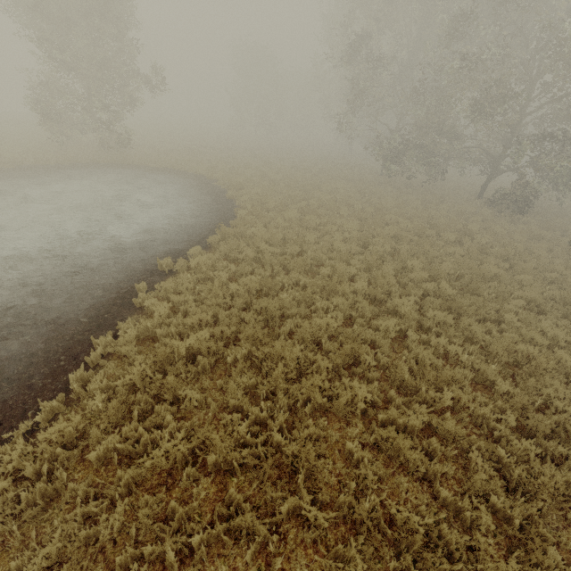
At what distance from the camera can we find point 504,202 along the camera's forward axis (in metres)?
19.5

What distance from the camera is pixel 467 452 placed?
4898 millimetres

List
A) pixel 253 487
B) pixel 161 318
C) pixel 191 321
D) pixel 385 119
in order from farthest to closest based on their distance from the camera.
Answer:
pixel 385 119 → pixel 161 318 → pixel 191 321 → pixel 253 487

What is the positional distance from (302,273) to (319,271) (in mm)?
795

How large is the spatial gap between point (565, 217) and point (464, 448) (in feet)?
78.2

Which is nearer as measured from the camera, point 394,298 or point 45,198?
point 394,298

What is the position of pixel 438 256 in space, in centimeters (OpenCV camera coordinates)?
(643, -122, 1199)

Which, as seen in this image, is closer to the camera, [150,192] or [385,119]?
[150,192]

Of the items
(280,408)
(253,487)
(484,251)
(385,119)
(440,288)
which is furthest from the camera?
(385,119)

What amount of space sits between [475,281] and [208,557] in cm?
1088

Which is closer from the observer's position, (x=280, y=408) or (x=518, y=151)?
(x=280, y=408)

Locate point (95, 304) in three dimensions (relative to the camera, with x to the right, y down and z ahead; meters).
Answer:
(-4.92, 0.50, 7.38)

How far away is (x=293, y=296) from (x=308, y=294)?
41cm

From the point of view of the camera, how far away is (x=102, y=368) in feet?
18.7

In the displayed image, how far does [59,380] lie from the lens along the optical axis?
5.38 meters

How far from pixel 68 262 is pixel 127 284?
2483 millimetres

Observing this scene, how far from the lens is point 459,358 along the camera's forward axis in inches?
263

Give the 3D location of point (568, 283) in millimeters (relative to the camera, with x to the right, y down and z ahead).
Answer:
(10480, -83, 10562)

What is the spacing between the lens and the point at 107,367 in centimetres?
573

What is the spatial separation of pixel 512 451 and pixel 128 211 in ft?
50.9

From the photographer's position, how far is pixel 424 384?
5.92m

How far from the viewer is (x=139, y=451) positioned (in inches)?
169

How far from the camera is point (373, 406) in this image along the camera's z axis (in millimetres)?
5625
